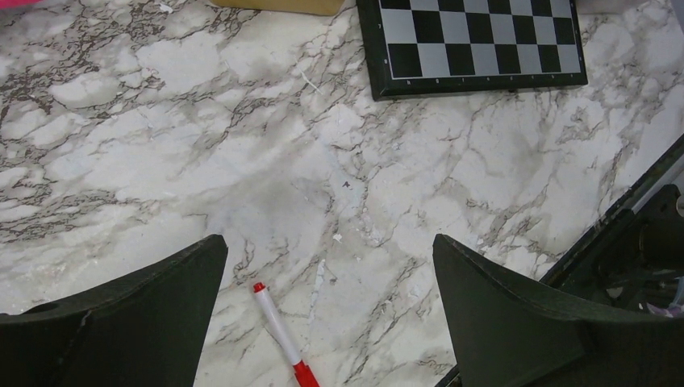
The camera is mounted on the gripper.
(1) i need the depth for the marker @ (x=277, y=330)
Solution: Estimated at 0.275 m.
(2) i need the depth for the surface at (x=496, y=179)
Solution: Estimated at 0.372 m.
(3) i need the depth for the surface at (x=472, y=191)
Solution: Estimated at 0.359 m.
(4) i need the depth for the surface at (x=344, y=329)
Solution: Estimated at 0.302 m.
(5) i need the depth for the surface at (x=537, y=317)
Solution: Estimated at 0.070 m.
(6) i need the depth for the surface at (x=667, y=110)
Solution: Estimated at 0.495 m.
